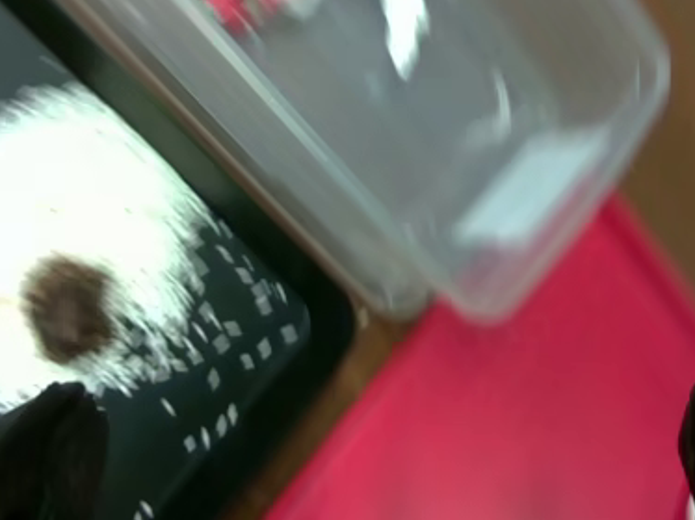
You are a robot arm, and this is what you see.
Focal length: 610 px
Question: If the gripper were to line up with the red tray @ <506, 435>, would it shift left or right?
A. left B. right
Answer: B

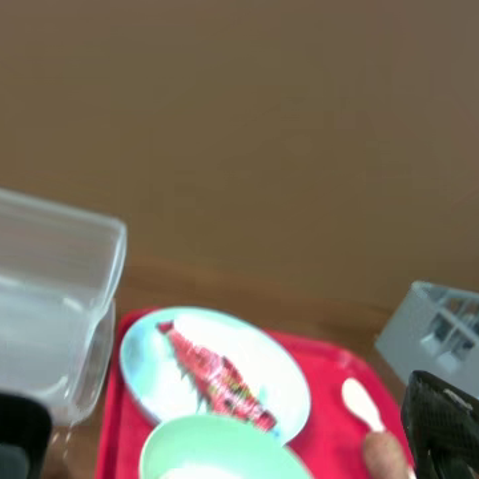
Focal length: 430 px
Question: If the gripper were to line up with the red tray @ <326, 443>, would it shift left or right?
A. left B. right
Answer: B

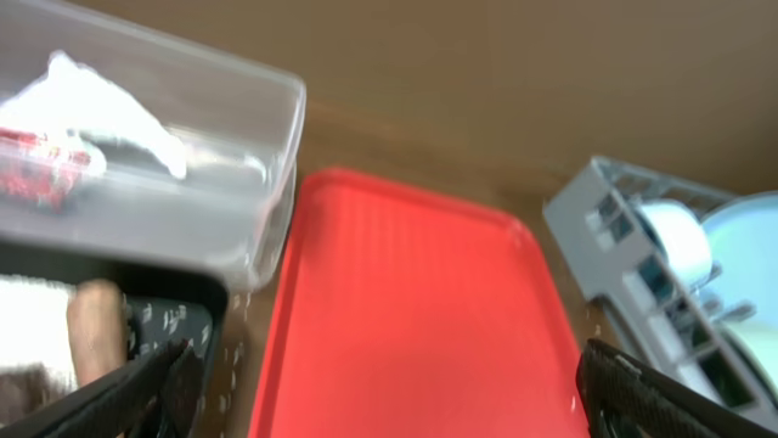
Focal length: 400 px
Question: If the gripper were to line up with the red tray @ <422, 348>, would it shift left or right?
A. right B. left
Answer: A

